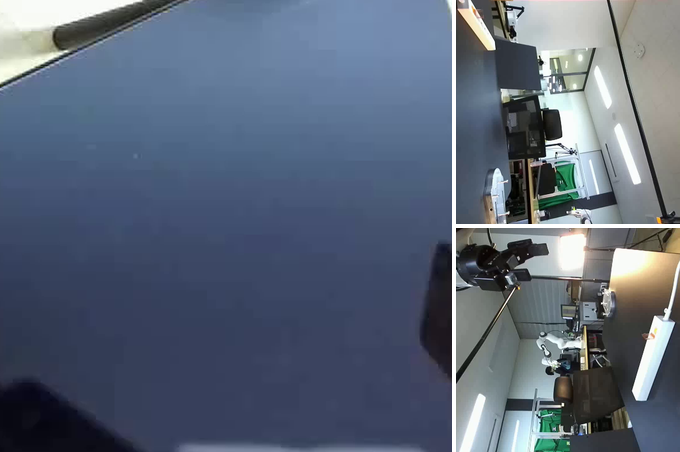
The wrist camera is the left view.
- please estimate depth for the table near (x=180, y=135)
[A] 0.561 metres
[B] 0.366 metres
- [A] 0.561 metres
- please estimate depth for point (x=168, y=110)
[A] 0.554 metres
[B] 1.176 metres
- [A] 0.554 metres
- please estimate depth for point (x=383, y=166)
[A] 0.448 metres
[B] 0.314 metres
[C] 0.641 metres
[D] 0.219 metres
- [C] 0.641 metres
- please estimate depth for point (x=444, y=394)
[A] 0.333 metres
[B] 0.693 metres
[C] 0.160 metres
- [B] 0.693 metres
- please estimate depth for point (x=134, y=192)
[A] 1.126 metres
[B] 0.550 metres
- [B] 0.550 metres
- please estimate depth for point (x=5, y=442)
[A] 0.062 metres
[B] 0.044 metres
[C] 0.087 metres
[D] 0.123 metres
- [C] 0.087 metres
